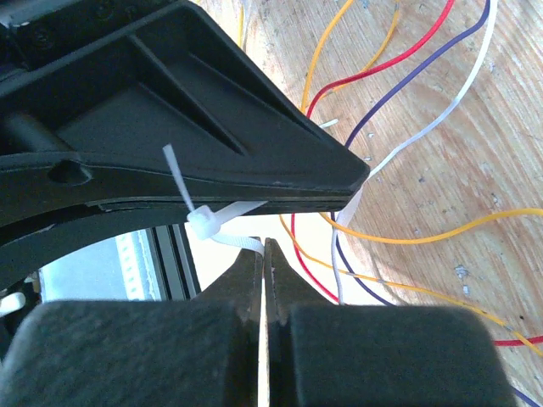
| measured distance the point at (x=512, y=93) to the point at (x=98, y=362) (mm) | 145 |
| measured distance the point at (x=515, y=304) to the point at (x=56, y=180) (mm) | 152 |
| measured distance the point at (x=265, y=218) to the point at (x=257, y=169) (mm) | 114 |
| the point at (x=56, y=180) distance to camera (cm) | 8.0 |
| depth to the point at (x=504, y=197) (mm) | 121 |
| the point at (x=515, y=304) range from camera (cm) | 11.9 |
